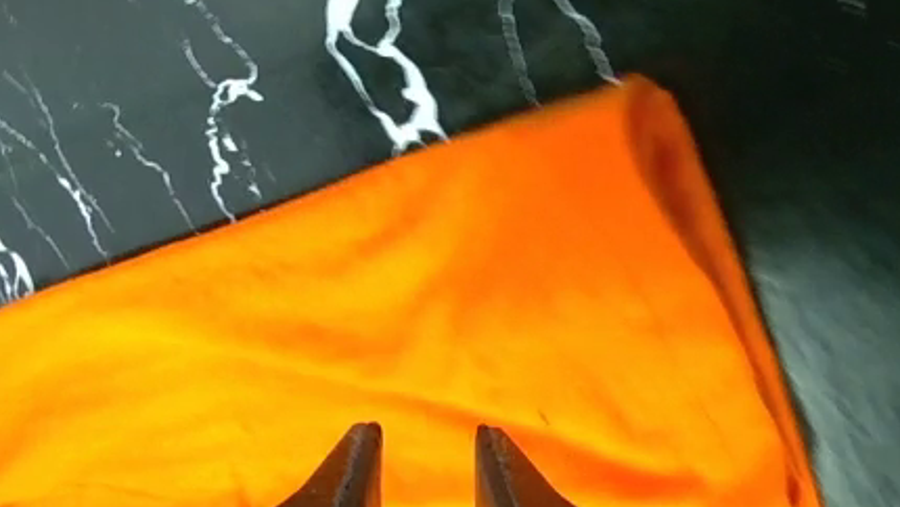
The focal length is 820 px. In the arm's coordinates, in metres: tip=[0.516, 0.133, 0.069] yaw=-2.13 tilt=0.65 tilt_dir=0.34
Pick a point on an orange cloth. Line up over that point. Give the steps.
Orange cloth: at (532, 277)
Where the gripper would land: (548, 321)
Offset right in the image ~ -0.004 m
Offset up in the image ~ 0.010 m
Image right, in the arm's axes = (cos(yaw), sin(yaw)) = (cos(-2.13), sin(-2.13)) = (-0.531, -0.848)
Image up, in the arm's axes = (-sin(yaw), cos(yaw)) = (0.848, -0.531)
Move = offset right * image right + offset up * image up = -0.004 * (-0.531, -0.848) + 0.010 * (0.848, -0.531) = (0.011, -0.002) m
Goal = tip + move = (0.516, 0.133) + (0.011, -0.002) = (0.527, 0.131) m
Length of the move = sqrt(0.011**2 + (-0.002)**2) = 0.011 m
Lined up before moving (within 0.02 m)? 0.011 < 0.02, so yes
